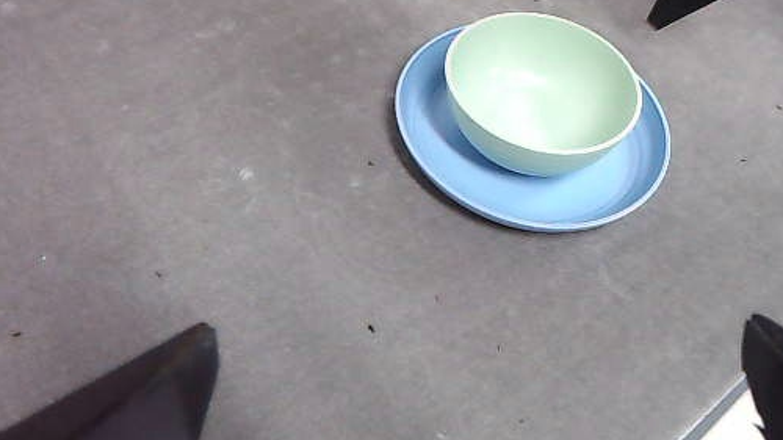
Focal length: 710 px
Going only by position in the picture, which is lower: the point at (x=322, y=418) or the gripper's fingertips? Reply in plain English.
The point at (x=322, y=418) is lower in the picture.
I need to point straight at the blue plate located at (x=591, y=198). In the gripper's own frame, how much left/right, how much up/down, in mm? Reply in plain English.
Go 73 millimetres right and 118 millimetres down.
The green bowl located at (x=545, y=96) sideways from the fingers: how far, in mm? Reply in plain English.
48 millimetres right, approximately.
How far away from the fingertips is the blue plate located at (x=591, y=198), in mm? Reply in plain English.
roughly 370 millimetres
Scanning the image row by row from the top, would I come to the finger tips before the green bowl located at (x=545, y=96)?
No.
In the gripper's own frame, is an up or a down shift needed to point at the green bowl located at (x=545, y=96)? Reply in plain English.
It's down.
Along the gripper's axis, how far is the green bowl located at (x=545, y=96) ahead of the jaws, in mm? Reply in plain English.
Approx. 432 millimetres.
